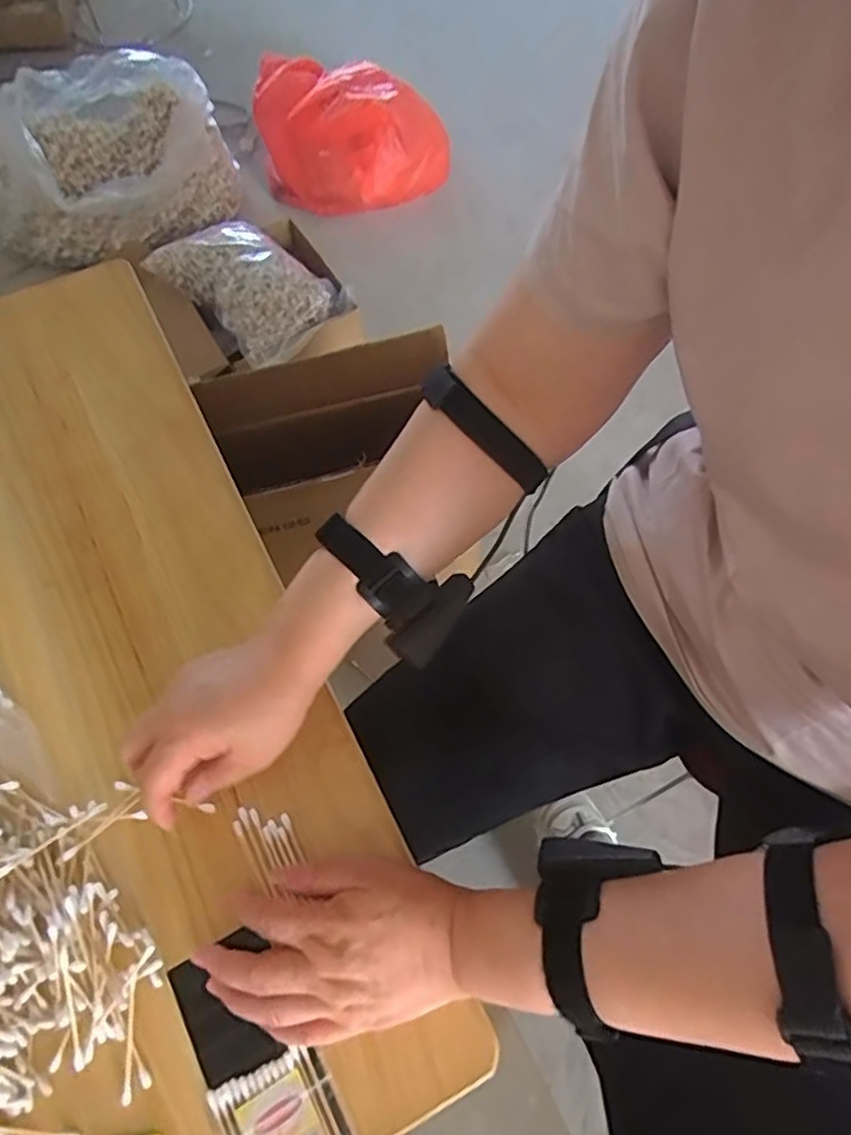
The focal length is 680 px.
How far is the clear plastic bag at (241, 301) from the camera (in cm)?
125.9
